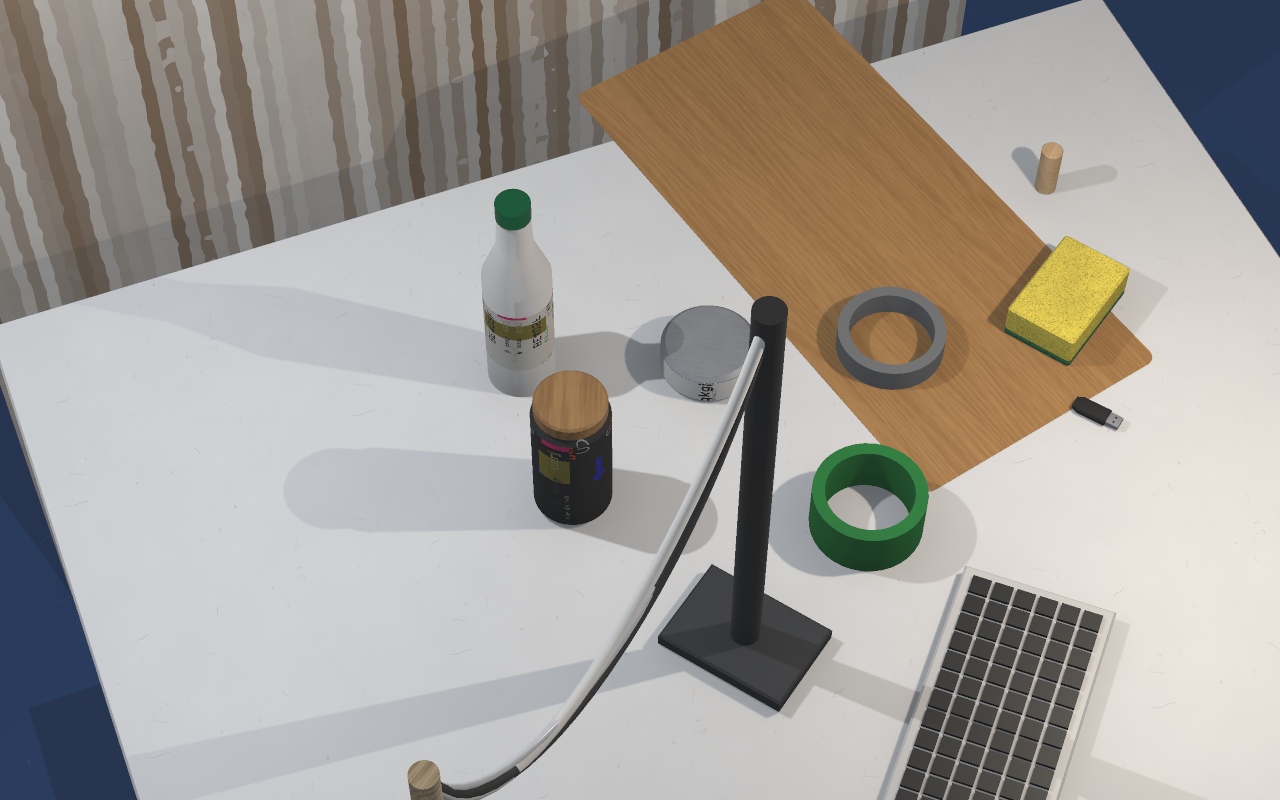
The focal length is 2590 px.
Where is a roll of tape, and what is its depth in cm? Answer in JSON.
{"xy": [876, 473], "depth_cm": 220.3}
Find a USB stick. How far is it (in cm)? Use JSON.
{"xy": [1096, 412], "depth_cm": 225.4}
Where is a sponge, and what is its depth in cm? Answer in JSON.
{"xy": [1066, 300], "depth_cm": 229.0}
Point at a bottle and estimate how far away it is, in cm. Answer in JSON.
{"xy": [517, 301], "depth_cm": 215.8}
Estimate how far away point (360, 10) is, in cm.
255.4
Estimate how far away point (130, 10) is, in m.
2.437
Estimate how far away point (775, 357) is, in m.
1.787
